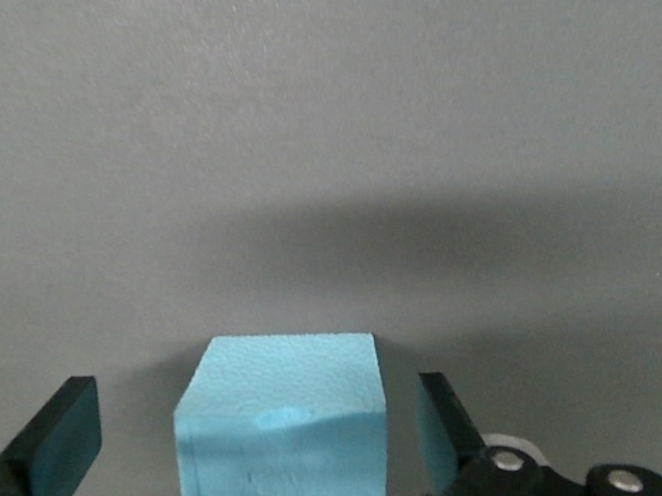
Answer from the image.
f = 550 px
Input: How far left/right must the TCP travel to sit in line with the blue block near (283,425) (cm)?
Output: Right by 0.8 centimetres.
